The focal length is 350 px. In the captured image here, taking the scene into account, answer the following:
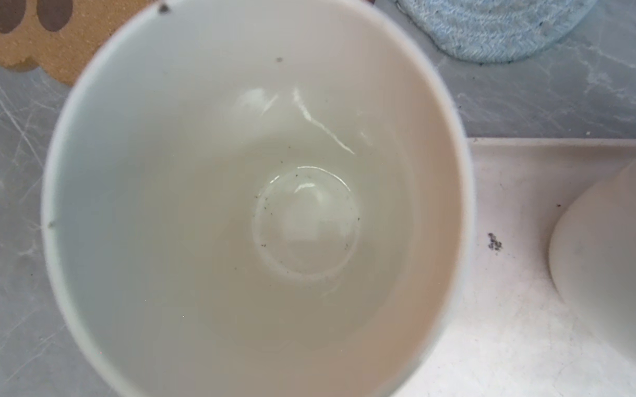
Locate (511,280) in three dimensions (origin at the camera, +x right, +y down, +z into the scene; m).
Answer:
(0.088, 0.035, 0.158)

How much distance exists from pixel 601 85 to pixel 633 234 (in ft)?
0.330

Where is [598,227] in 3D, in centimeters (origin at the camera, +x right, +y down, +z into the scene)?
(9.2, 0.9, 11.5)

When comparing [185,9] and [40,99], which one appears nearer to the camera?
[185,9]

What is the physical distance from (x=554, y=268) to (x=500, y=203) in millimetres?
34

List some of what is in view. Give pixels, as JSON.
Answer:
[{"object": "light blue cup", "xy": [255, 205]}]

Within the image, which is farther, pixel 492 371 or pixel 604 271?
pixel 492 371

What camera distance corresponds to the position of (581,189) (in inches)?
6.26

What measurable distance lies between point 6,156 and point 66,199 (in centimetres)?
16.9

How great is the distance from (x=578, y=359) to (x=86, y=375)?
23.8 cm

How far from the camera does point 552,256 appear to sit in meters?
0.150

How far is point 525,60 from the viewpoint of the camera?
171 mm

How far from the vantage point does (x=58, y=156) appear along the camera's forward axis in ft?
0.226

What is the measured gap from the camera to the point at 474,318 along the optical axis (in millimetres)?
158

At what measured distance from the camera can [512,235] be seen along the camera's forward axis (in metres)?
0.160

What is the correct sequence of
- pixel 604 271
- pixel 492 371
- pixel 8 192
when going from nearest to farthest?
1. pixel 604 271
2. pixel 492 371
3. pixel 8 192

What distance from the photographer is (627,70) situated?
16.7 cm

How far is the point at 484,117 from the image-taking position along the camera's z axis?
170mm
